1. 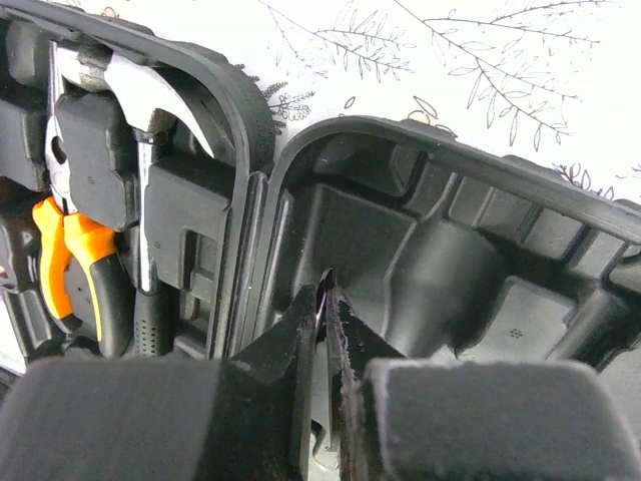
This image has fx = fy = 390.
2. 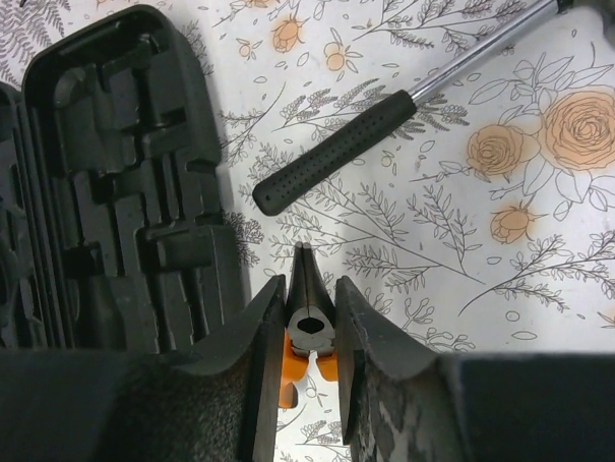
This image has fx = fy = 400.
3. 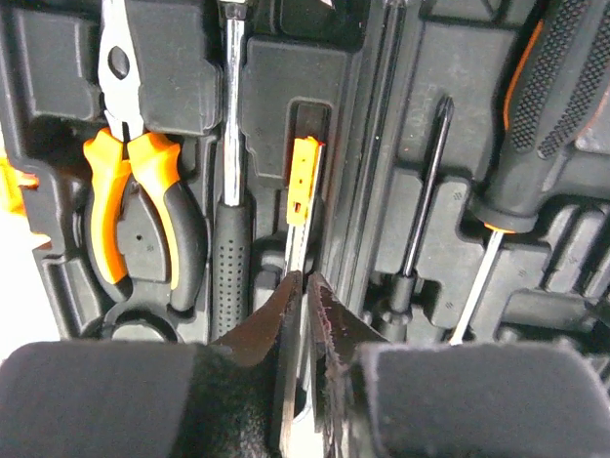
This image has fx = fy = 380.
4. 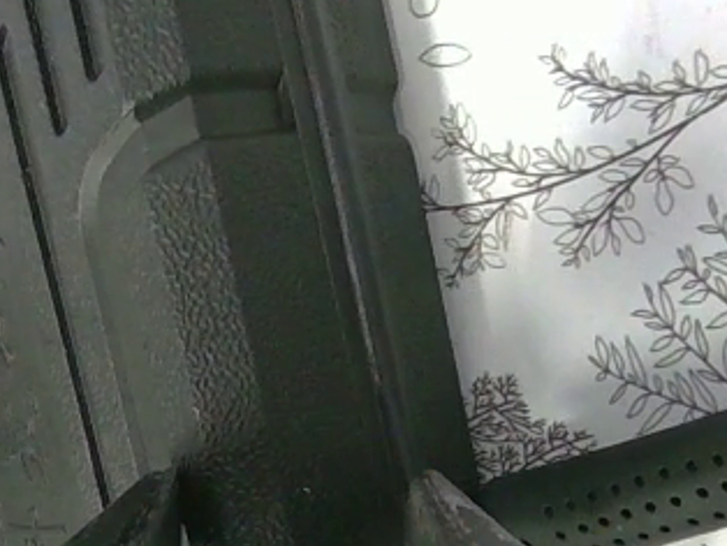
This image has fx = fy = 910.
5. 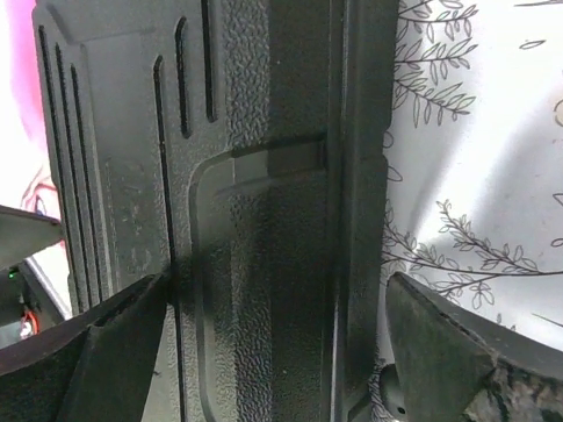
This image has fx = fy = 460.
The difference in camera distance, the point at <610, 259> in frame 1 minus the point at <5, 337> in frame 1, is -8 inches.
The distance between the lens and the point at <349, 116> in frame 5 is 5 inches.
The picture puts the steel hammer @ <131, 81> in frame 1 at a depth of 5 inches.
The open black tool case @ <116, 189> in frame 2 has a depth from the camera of 11 inches.
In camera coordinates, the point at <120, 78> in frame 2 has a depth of 10 inches.
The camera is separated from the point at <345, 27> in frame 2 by 9 inches.
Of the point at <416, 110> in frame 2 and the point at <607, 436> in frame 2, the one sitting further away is the point at <416, 110> in frame 2.
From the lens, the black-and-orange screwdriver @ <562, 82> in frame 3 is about 5 inches away.
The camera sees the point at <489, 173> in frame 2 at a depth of 8 inches.
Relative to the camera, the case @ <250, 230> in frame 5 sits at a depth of 4 inches.
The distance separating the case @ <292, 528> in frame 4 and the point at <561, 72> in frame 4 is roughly 4 inches.
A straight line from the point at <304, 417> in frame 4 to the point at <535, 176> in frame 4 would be 3 inches long.
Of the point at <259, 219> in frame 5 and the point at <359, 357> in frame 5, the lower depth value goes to the point at <259, 219> in frame 5.
